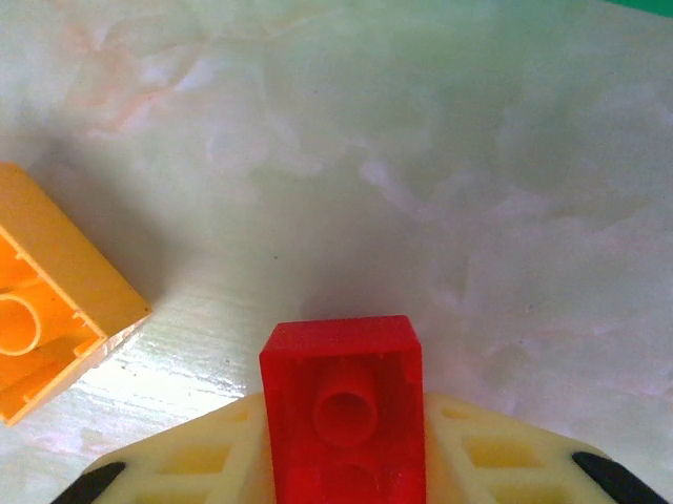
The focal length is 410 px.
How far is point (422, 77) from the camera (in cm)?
9.4
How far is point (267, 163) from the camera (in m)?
0.098
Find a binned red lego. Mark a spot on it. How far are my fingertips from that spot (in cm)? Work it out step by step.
Where the fingertips would meet: at (347, 412), depth ≈ 9.3 cm
Binned red lego: at (342, 380), depth ≈ 7.6 cm
Forward = object depth - fingertip depth = 7.6 - 9.3 = -1.7 cm
Right of the fingertips ≈ -0.1 cm
Down from the fingertips ≈ -1.3 cm
Straight-line distance = √(forward² + right² + down²) = √((-1.7)² + (-0.1)² + (-1.3)²) = 2.1 cm
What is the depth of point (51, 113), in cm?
9.9
